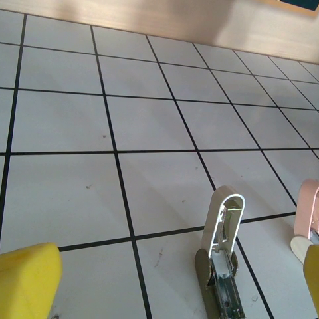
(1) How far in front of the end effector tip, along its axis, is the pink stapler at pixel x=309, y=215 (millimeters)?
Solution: I'd say 126 millimeters.
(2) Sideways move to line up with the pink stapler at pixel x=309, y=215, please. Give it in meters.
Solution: 0.119 meters right or so.
